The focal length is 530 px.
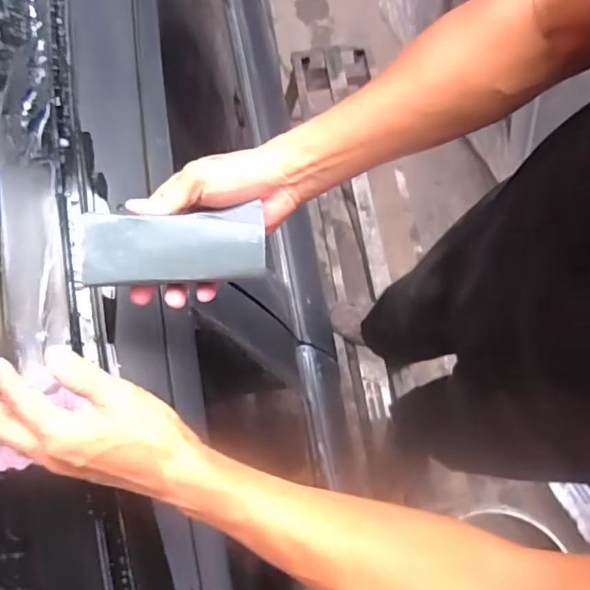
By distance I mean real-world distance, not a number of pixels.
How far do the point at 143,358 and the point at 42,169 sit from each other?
224 mm

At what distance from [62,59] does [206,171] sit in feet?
1.052

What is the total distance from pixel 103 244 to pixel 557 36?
36.0 centimetres

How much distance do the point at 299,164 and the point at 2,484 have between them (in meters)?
0.382

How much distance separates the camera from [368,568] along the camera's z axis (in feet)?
1.072

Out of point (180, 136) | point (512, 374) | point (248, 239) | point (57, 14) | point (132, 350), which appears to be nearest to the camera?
point (248, 239)

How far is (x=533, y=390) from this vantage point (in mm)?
455

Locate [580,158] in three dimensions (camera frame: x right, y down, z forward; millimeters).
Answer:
(170, -81, 315)

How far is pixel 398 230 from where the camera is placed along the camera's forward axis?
2.001 m

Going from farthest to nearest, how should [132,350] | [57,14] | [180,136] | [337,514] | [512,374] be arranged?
[180,136], [57,14], [132,350], [512,374], [337,514]

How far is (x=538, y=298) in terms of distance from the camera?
40.4 cm

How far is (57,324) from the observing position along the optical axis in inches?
20.44

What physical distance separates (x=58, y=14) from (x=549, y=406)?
67.8cm

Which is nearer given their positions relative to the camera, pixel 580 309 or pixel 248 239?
pixel 580 309

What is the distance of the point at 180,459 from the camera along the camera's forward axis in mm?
360

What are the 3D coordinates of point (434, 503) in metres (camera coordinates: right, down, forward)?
(0.360, 0.536, 1.360)

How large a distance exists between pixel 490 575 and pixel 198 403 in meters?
0.342

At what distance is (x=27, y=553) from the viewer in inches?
18.17

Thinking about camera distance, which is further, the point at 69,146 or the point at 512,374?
the point at 69,146

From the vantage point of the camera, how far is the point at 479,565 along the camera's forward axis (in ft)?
1.040

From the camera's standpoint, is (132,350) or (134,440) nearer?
(134,440)

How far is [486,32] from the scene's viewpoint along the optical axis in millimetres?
385

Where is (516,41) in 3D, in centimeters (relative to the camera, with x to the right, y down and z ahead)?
(15.9, -18.3, 38.0)
